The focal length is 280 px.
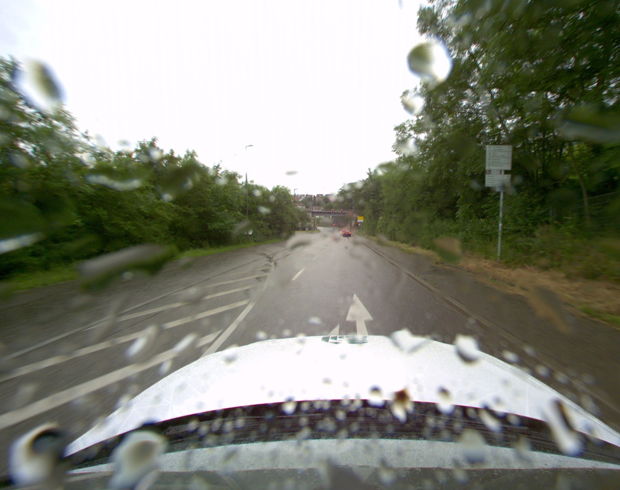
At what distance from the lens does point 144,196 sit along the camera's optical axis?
16.2 meters

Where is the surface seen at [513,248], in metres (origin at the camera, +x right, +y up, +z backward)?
(6.36, -0.11, -8.08)

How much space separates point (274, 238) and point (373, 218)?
1790 centimetres

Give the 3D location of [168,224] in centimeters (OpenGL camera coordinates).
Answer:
(-986, 147, -2100)

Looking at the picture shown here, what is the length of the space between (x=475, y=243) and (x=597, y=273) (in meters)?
5.22

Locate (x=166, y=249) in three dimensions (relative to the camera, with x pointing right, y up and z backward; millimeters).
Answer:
(-9005, -202, -19000)

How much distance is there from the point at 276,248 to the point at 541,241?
63.2 ft

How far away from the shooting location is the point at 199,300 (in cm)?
648

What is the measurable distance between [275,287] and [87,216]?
1071 cm

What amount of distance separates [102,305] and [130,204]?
9.29 meters

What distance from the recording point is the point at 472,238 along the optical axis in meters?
11.2

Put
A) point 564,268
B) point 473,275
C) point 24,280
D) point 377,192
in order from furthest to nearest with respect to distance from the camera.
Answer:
point 377,192
point 24,280
point 473,275
point 564,268

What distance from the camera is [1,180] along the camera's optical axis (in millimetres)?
9916

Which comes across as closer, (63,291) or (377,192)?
(63,291)

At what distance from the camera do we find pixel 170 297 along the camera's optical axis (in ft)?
22.3

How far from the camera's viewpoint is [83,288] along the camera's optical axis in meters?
8.29

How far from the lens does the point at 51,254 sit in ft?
35.8

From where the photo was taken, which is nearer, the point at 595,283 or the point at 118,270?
the point at 595,283

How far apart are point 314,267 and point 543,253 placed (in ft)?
25.0

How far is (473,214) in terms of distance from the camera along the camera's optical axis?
11371 millimetres

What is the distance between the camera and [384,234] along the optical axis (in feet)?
118

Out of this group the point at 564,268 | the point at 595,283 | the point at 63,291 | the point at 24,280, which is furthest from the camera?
the point at 24,280
